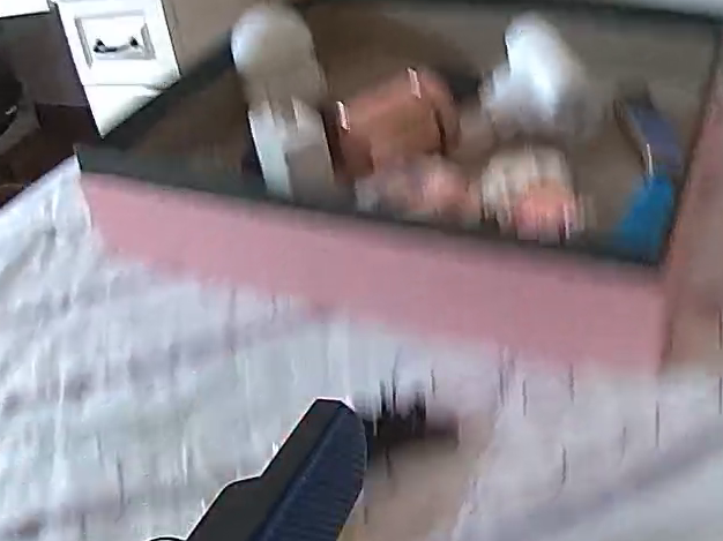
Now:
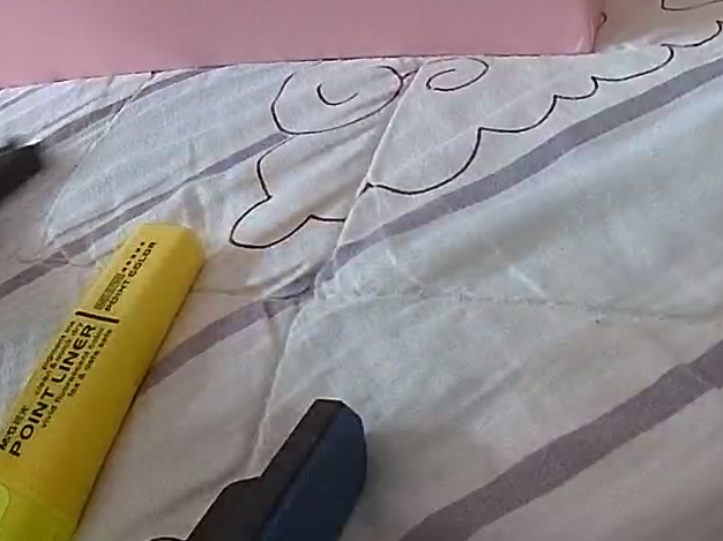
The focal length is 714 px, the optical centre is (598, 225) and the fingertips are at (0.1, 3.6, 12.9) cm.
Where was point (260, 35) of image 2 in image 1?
[376, 296]
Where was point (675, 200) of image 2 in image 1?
out of view
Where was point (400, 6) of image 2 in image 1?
[504, 310]
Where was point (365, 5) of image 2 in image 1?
[474, 301]
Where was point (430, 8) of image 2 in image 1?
[529, 319]
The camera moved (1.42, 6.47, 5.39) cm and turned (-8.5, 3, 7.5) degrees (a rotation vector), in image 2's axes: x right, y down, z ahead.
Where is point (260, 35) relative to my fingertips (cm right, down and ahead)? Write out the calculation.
Match in image 1: (376, 296)
Lens distortion: too large to triangulate
Depth ≈ 20.4 cm
Right of the camera ≈ -10.8 cm
Down from the camera ≈ -6.1 cm
Offset = (right, down, depth) - fingertips = (-10.8, -6.1, 20.4) - (0.1, 3.6, 12.9) = (-10.9, -9.7, 7.5) cm
Between the fingers? no
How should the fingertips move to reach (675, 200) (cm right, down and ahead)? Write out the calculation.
Match in image 1: out of view, so can't triangulate
Depth ≈ 14.9 cm
Right of the camera = (x - centre x) * depth / focal length = (675 - 598) * 14.9 / 714 = 1.6 cm
Down from the camera = (y - centre y) * depth / focal length = (200 - 225) * 14.9 / 714 = -0.5 cm
Offset = (right, down, depth) - fingertips = (1.6, -0.5, 14.9) - (0.1, 3.6, 12.9) = (1.5, -4.1, 2.0) cm
Between the fingers? no
